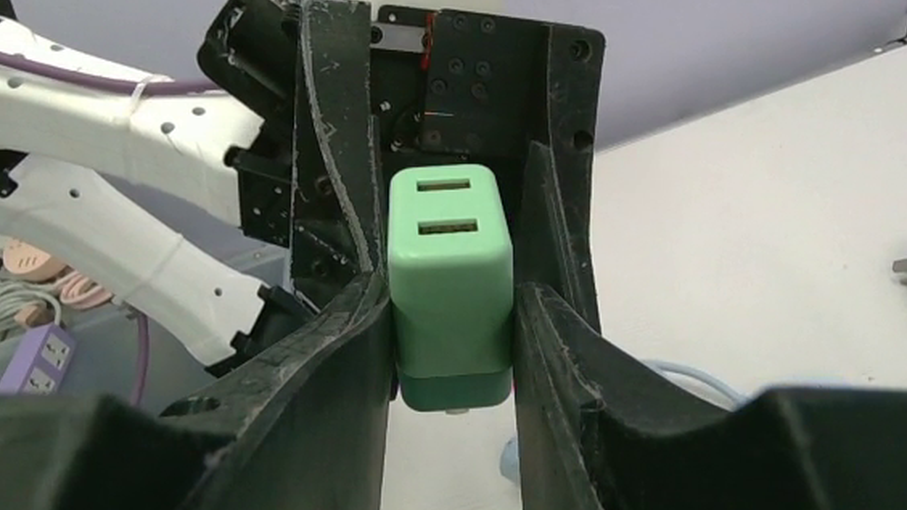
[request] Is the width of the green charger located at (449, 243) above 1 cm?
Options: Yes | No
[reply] Yes
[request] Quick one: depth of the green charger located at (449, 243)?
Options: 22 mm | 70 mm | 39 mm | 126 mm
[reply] 126 mm
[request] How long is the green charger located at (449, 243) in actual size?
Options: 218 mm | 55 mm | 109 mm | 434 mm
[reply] 55 mm
